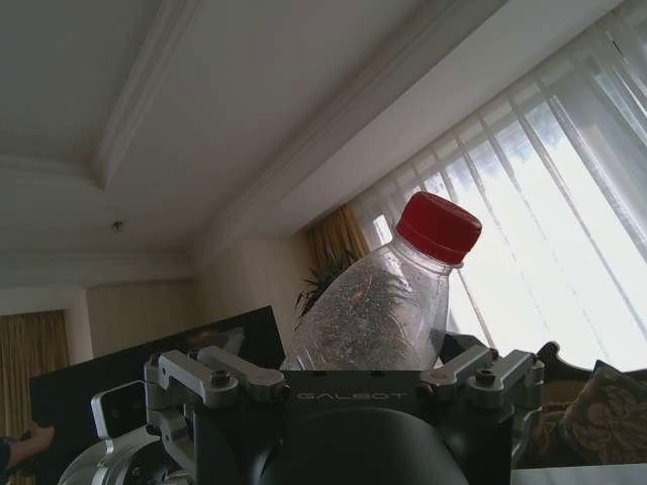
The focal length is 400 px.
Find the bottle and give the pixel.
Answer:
(389,304)

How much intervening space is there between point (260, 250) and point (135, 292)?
3.614ft

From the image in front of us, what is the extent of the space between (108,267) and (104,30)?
204.8 cm

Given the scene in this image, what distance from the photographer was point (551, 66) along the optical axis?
2271 millimetres

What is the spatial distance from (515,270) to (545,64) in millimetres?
1227

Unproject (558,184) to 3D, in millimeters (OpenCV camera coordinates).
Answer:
(1371, -348, 2249)

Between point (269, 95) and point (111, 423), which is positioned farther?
point (269, 95)

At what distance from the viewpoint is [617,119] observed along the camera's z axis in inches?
80.83

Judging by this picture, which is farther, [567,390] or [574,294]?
[574,294]

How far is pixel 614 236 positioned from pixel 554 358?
81.1 centimetres

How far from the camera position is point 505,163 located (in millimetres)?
2452

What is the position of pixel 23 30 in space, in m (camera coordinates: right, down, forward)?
(-1.085, -0.789, 1.445)

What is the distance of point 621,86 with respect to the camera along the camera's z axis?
204.3cm

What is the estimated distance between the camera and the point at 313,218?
10.533 ft

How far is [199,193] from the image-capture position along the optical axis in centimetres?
273.0

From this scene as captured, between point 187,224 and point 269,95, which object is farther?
point 187,224

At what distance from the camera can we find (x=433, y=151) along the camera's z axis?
9.240ft

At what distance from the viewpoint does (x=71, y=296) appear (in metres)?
3.101
